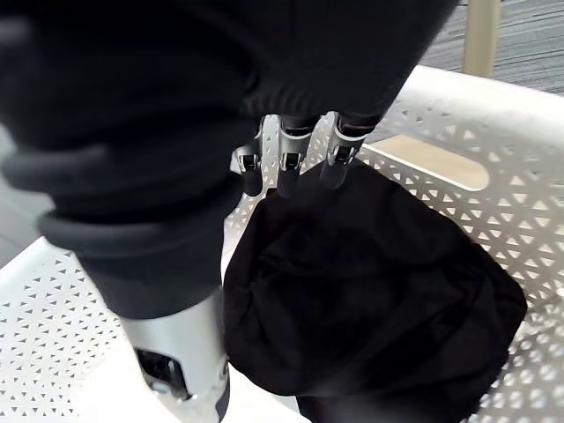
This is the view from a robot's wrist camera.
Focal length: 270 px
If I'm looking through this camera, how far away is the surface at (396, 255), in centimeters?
I'd estimate 24.3 centimeters.
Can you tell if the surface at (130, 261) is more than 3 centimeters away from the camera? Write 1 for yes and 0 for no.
1
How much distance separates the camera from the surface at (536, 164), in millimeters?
Estimated at 176 millimeters.
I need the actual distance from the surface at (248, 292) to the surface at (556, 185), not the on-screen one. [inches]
Estimated: 10.1 inches.
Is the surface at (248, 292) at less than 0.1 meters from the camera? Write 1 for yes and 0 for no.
0
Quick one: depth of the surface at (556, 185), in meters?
Roughly 0.174 meters.
